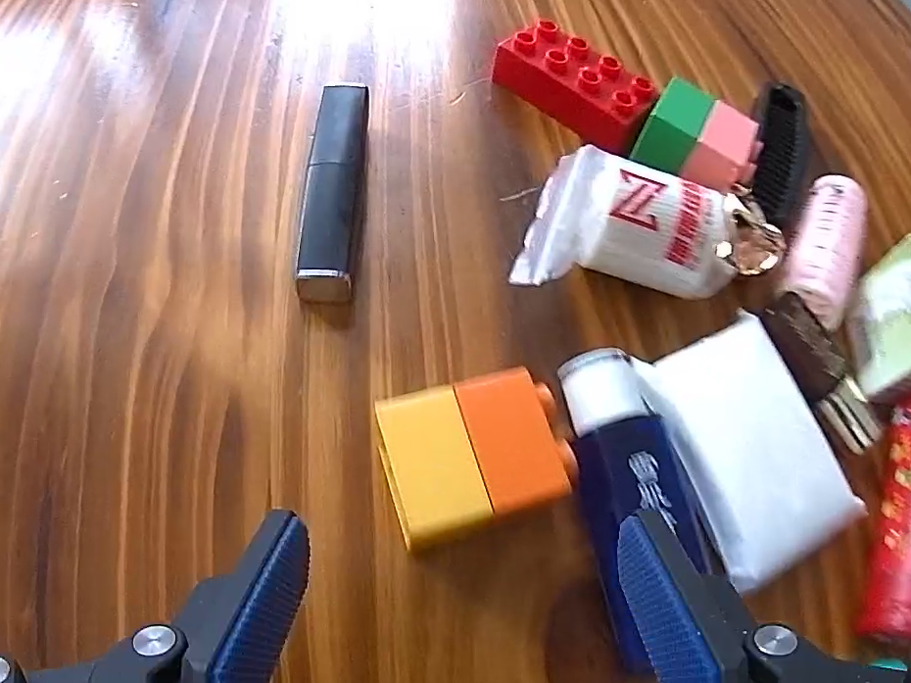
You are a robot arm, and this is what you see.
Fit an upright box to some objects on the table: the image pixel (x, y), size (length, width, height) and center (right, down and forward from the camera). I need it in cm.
white plastic wrapper: [599, 210]; [6.4, 4.7, 3.8]; [5.5, -3.0, 18.2] cm
black lipstick tube: [330, 218]; [8.2, 1.9, 1.9]; [-3.9, -4.9, 19.1] cm

